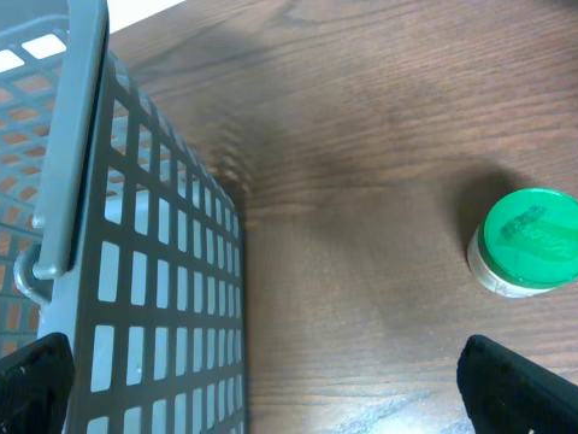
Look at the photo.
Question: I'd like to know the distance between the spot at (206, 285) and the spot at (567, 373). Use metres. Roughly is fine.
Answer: 0.28 metres

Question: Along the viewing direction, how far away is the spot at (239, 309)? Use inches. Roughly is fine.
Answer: 14 inches

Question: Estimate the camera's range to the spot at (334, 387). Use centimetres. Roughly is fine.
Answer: 35 centimetres

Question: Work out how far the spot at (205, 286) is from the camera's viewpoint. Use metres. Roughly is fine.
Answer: 0.27 metres

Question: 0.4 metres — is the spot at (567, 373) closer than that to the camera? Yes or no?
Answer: Yes

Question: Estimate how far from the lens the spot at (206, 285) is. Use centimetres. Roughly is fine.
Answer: 27 centimetres

